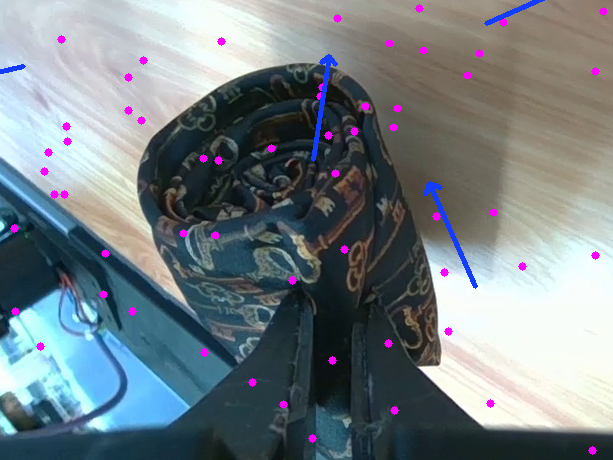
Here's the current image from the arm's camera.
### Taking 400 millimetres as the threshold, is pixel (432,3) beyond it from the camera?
no

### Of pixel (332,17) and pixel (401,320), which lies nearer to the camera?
pixel (401,320)

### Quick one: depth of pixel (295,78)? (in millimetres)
171

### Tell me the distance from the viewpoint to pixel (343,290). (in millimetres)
136

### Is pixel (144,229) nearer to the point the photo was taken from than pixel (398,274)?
no

